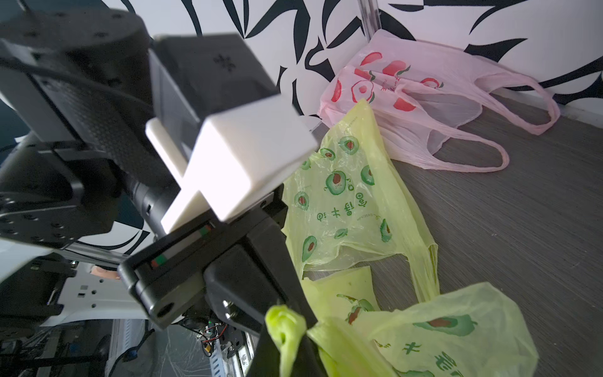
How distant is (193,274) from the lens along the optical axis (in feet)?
0.324

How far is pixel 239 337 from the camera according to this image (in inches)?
19.36

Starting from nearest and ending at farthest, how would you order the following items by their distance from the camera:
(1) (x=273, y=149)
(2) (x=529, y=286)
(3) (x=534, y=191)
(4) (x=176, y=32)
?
(1) (x=273, y=149) < (2) (x=529, y=286) < (3) (x=534, y=191) < (4) (x=176, y=32)

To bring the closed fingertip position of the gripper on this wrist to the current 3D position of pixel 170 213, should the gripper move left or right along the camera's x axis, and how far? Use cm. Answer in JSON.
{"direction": "left", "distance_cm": 5.8}

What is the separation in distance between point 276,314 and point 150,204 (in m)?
0.103

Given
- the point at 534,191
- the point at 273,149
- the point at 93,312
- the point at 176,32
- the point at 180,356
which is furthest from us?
the point at 180,356

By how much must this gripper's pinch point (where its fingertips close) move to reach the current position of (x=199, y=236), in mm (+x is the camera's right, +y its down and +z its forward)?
(-48, -28, 15)

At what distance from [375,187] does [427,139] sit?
14.1cm

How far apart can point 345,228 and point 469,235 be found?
0.672 feet

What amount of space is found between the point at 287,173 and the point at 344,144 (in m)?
0.475

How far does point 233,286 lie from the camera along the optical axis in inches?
3.93

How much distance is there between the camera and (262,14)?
49.0 centimetres

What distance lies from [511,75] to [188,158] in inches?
22.88

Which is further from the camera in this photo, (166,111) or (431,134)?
(431,134)

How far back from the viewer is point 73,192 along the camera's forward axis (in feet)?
0.461

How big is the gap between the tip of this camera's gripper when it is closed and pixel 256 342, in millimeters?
453

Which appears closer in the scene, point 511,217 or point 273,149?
point 273,149

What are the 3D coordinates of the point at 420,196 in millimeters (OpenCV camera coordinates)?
(255, 11, 412)

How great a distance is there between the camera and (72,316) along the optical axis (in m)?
0.352

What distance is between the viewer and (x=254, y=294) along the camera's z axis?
0.101 meters

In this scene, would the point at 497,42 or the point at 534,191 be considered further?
the point at 497,42

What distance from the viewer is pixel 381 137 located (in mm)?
479

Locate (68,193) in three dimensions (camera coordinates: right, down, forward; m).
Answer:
(-0.149, 0.002, 0.141)

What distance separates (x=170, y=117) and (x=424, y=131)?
503 mm

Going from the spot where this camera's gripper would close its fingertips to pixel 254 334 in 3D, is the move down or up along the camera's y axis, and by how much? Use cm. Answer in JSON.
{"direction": "down", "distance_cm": 2.3}

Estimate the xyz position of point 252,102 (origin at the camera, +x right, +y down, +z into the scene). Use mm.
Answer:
(-11, -24, 61)

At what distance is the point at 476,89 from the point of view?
409 mm
